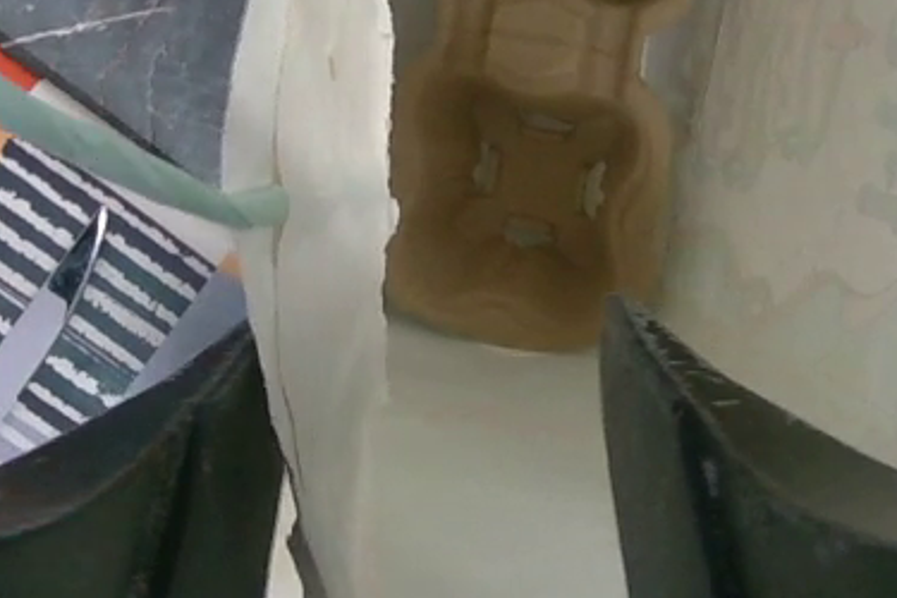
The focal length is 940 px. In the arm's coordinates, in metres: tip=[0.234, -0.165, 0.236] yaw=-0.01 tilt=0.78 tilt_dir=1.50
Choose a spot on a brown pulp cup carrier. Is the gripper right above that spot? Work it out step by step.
Brown pulp cup carrier: pixel (529, 154)
Where the gripper would land: (420, 197)
Error right in the picture ≈ 0.043 m
Error up in the picture ≈ 0.013 m
Picture right, in the arm's axes = (cos(yaw), sin(yaw)) = (cos(-0.01), sin(-0.01)) = (1.000, -0.010)
Picture up, in the arm's axes = (-sin(yaw), cos(yaw)) = (0.010, 1.000)
Move = error right × picture right + error up × picture up = 0.043 × (1.000, -0.010) + 0.013 × (0.010, 1.000) = (0.043, 0.013) m
New position = tip + move = (0.234, -0.165) + (0.043, 0.013) = (0.277, -0.152) m
Distance to move = √(0.043² + 0.013²) = 0.045 m
Lined up (within 0.02 m)? 0.045 ≥ 0.02, so no
